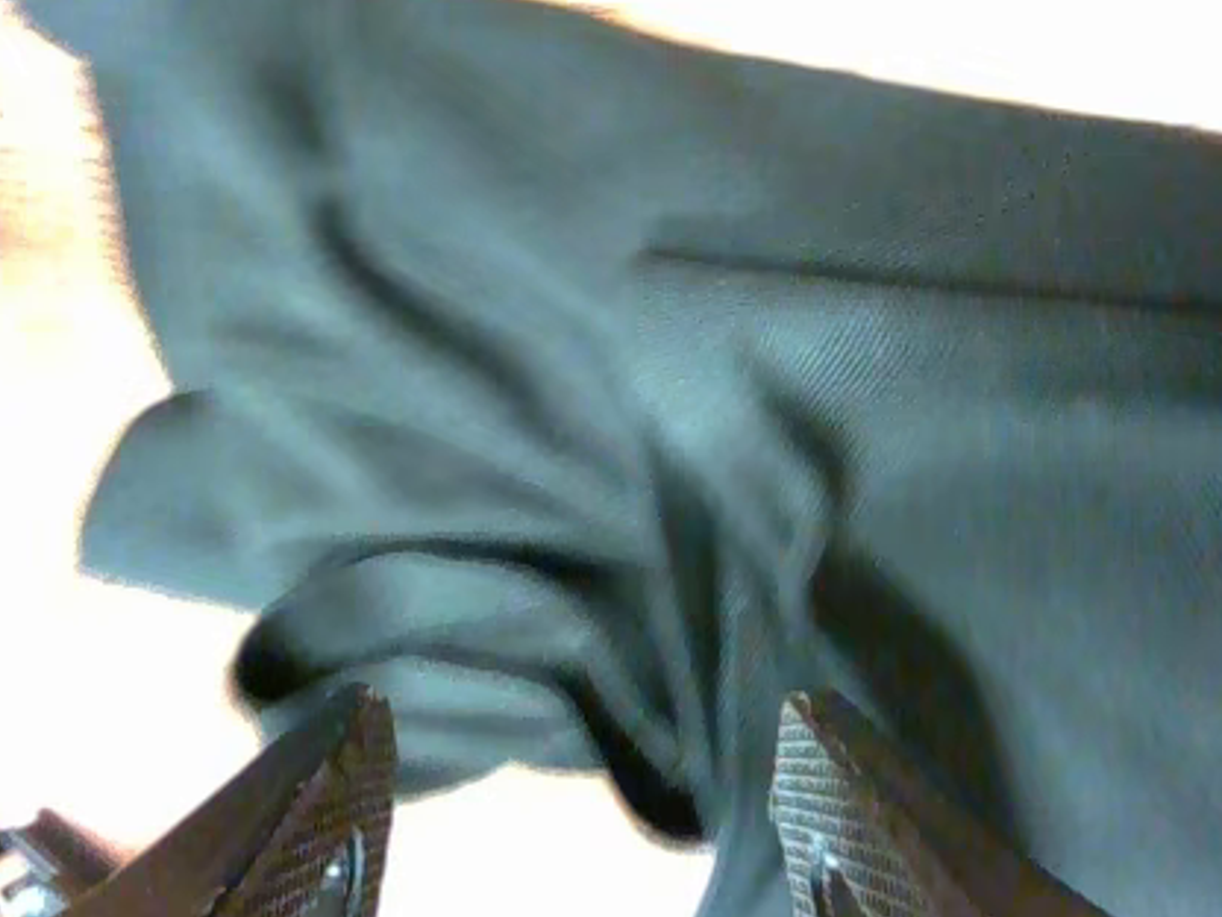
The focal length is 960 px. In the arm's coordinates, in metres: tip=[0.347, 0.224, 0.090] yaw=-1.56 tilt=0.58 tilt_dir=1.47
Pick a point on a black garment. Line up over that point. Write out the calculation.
Black garment: at (744, 377)
Spot straight below the gripper: (827, 479)
Offset right in the picture ≈ -0.014 m
Offset up in the picture ≈ 0.014 m
Picture right, in the arm's axes = (cos(yaw), sin(yaw)) = (cos(-1.56), sin(-1.56)) = (0.011, -1.000)
Picture up, in the arm's axes = (-sin(yaw), cos(yaw)) = (1.000, 0.011)
Move = offset right × picture right + offset up × picture up = -0.014 × (0.011, -1.000) + 0.014 × (1.000, 0.011) = (0.014, 0.014) m
Target = tip + move = (0.347, 0.224) + (0.014, 0.014) = (0.361, 0.238) m
Distance to move = √(0.014² + 0.014²) = 0.01980 m
Lined up before moving (within 0.02 m)? 0.01980 < 0.02, so yes
